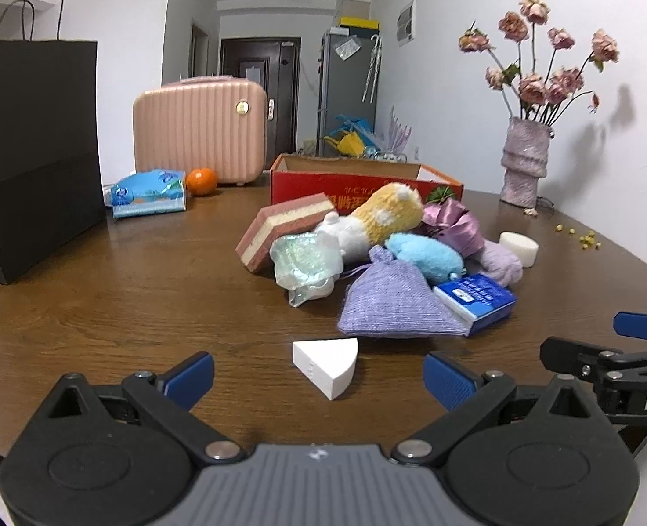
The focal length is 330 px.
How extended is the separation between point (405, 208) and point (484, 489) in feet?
1.014

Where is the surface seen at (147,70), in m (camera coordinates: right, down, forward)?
(-1.525, -1.697, 2.214)

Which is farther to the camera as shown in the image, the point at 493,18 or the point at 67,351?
the point at 493,18

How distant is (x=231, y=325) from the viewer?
26.0 centimetres

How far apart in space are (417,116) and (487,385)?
2284 millimetres

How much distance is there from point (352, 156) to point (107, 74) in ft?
8.029

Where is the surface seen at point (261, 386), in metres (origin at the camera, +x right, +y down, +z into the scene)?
(-0.041, 0.081, 0.204)

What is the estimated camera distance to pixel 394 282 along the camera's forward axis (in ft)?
0.837

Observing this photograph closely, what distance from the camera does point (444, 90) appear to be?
1.606 m

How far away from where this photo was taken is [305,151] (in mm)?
4680

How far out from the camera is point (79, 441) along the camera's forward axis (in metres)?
0.048

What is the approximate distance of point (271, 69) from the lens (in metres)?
4.242

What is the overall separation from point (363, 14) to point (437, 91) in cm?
235.5

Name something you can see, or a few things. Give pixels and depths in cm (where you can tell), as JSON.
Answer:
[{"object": "white wedge-shaped sponge", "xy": [328, 366], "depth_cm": 19.6}, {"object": "lilac knitted pouch", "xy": [393, 301], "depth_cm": 24.2}, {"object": "black paper bag", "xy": [33, 156]}]

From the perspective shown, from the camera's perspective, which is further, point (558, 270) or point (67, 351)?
point (558, 270)

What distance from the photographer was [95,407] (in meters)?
0.064

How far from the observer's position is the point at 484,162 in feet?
4.292

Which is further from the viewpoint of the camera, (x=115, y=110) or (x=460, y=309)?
(x=115, y=110)
